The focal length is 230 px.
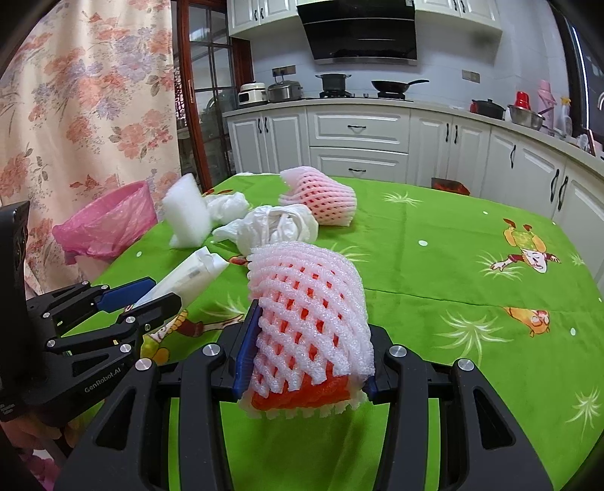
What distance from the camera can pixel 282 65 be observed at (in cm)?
175.5

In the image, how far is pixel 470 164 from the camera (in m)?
1.21

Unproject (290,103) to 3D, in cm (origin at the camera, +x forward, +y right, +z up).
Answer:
(148.0, -9.8, 108.2)

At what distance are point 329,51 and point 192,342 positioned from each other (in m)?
2.21

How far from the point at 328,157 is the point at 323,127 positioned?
9.18 inches

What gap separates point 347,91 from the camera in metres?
1.70

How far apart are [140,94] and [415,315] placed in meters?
0.86

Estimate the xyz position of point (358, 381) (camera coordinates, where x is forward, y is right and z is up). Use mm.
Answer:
(73, 20, -48)

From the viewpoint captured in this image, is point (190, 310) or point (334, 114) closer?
point (190, 310)

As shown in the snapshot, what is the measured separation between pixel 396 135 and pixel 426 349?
5.099ft

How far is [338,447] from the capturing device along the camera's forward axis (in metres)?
0.10

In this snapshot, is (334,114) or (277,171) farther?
(277,171)

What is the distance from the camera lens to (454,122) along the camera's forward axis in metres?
1.11

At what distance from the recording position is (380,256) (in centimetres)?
25.1

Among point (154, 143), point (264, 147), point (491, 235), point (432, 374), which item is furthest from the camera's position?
point (264, 147)

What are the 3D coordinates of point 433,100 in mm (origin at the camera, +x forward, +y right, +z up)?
(1445, 1104, 1267)

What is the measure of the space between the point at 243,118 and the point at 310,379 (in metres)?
2.05

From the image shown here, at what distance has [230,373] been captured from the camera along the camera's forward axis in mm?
69

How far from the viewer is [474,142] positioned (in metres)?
1.11

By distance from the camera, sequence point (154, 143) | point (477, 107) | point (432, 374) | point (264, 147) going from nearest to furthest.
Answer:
1. point (432, 374)
2. point (154, 143)
3. point (477, 107)
4. point (264, 147)

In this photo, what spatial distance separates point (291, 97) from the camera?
66.18 inches

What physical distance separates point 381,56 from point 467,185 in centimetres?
125.1
